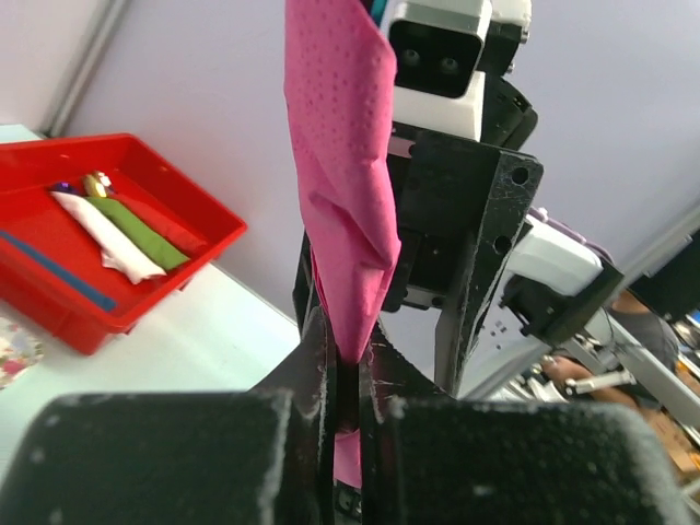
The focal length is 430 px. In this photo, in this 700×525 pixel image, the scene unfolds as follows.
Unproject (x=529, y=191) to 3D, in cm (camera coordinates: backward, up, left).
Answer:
(-19.5, 3.4, -8.1)

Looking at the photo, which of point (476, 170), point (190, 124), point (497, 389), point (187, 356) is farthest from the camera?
point (497, 389)

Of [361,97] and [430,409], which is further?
[361,97]

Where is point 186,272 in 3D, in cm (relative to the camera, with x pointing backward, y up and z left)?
(-61.4, -1.1, 24.1)

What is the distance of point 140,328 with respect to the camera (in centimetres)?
58.4

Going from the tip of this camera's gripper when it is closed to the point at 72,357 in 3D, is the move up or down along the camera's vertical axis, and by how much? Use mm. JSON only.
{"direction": "down", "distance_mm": 87}

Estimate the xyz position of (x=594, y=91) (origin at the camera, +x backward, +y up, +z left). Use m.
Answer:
(-0.739, 0.304, -0.420)

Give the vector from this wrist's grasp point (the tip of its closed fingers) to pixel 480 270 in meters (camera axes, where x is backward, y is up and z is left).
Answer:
(-0.041, 0.015, -0.058)

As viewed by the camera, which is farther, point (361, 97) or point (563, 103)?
point (563, 103)

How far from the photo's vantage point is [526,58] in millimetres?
730

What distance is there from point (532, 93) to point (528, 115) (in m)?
0.549

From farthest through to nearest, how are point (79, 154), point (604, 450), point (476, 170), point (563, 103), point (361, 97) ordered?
point (563, 103), point (79, 154), point (476, 170), point (361, 97), point (604, 450)

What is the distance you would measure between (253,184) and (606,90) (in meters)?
0.666

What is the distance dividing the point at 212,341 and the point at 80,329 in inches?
8.34

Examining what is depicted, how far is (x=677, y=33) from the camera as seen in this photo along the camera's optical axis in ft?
2.293

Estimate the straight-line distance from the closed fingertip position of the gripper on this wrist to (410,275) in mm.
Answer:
90

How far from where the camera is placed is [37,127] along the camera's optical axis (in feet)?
2.598

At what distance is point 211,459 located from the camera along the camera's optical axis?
31mm

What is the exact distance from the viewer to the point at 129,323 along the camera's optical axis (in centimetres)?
47.4

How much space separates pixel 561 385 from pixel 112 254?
146.6 cm

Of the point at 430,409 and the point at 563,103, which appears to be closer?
the point at 430,409

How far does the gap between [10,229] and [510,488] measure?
701 mm

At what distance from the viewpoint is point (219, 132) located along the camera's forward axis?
818mm

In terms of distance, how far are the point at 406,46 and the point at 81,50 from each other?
2.639 ft

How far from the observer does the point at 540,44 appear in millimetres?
720

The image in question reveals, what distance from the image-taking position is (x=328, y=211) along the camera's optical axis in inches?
3.70

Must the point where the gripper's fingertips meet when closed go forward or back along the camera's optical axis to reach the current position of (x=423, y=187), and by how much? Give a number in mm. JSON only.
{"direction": "forward", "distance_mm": 61}
